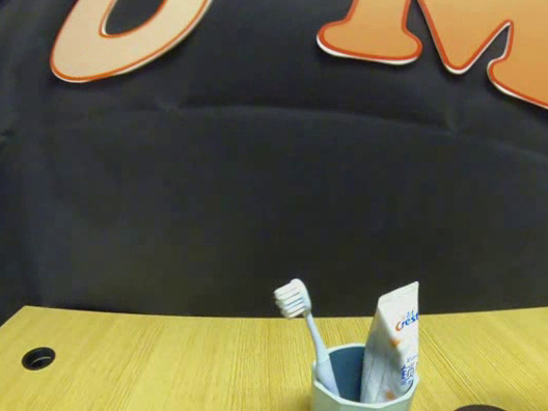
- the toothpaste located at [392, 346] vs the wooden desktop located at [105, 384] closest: the toothpaste
